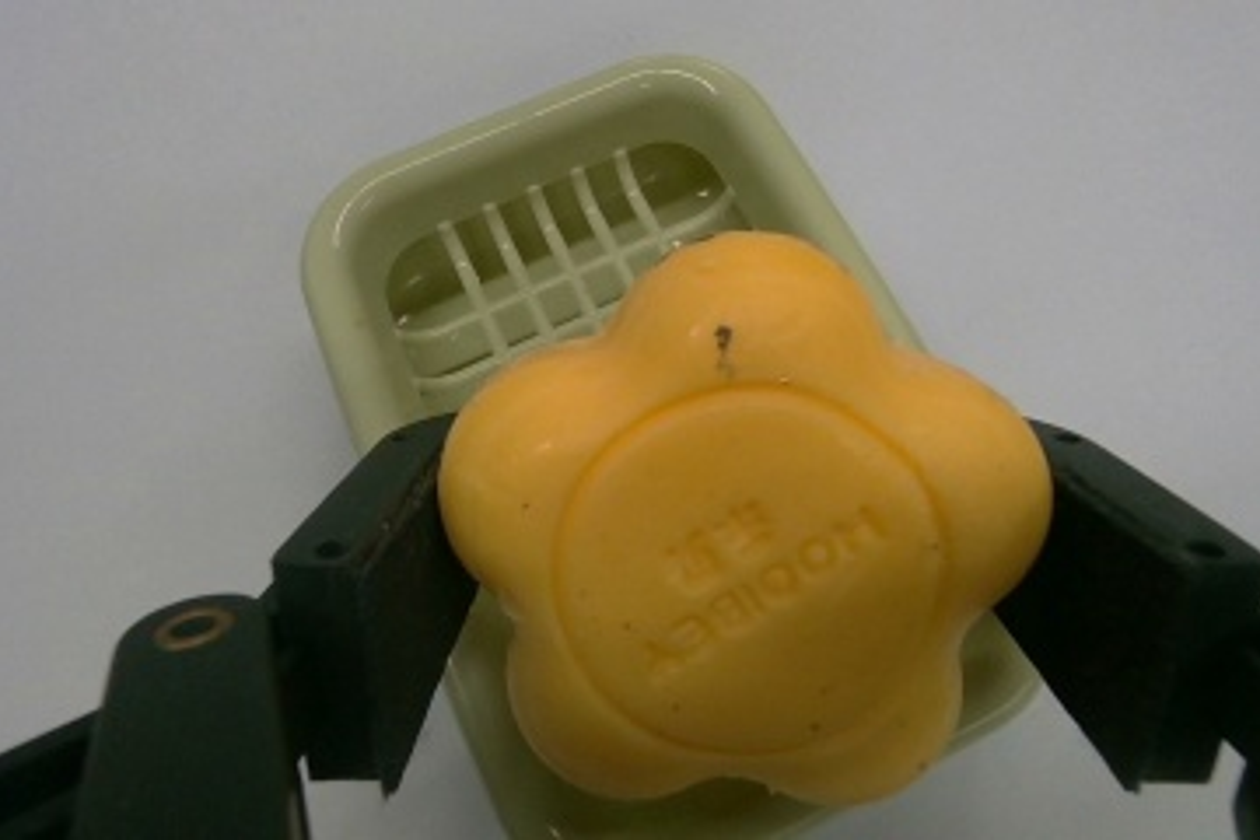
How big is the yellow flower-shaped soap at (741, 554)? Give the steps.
Actual size ≈ 5.6 cm
Edge pixels: (511, 367), (954, 727)
Size in the image = √((954 − 511)² + (727 − 367)²) = 571 px
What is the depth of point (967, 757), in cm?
12.9
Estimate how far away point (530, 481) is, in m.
0.07
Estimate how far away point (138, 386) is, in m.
0.15
